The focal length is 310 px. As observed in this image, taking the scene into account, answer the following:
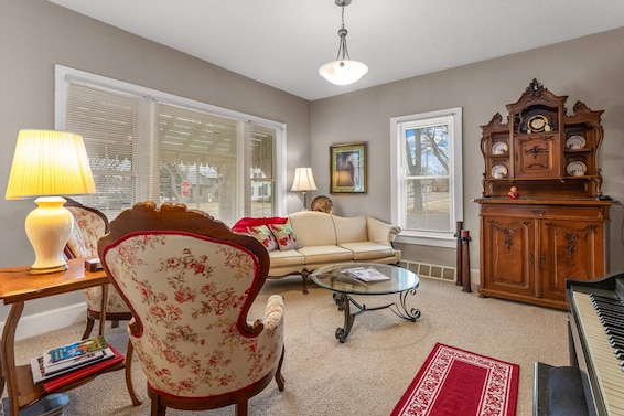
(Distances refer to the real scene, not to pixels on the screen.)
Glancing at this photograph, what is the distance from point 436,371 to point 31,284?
231cm

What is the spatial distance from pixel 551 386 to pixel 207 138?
3.82 metres

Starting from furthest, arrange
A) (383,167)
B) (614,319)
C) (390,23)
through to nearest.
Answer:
(383,167), (390,23), (614,319)

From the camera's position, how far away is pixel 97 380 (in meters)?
2.03

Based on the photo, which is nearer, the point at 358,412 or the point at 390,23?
the point at 358,412

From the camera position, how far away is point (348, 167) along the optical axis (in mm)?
4992

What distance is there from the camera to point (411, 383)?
1.92 meters

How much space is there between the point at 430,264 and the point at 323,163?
2296mm

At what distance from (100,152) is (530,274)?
4.35 m

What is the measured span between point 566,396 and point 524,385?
925mm

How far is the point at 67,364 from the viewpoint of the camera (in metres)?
1.70

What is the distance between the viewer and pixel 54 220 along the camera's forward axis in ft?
5.55

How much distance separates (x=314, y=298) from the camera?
11.4ft

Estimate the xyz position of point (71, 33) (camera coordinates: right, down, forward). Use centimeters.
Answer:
(-211, -153, 273)

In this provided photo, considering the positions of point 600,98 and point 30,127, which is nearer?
point 30,127

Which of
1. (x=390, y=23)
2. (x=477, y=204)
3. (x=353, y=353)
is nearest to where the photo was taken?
(x=353, y=353)

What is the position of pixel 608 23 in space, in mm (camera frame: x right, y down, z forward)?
(2841, -1768, 2924)

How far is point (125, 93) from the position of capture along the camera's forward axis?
3.11 metres

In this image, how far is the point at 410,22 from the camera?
289 centimetres

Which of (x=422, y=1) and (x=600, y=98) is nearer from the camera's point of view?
(x=422, y=1)

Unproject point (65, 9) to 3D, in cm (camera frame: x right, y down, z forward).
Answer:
(-214, -173, 270)

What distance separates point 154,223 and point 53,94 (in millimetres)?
2466

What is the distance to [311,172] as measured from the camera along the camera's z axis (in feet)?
16.1
